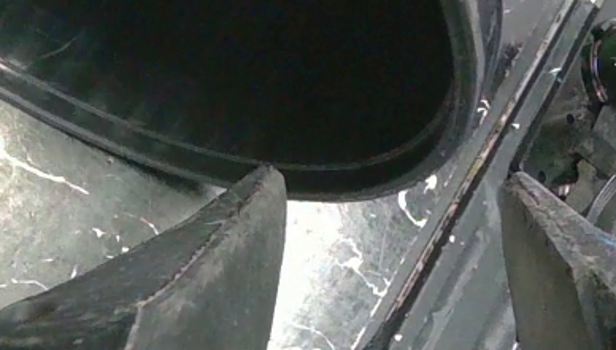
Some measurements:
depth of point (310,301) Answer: ~30.7 cm
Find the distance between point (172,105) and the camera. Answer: ~29.2 cm
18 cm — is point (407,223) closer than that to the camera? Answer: No
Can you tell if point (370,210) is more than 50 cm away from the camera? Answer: No
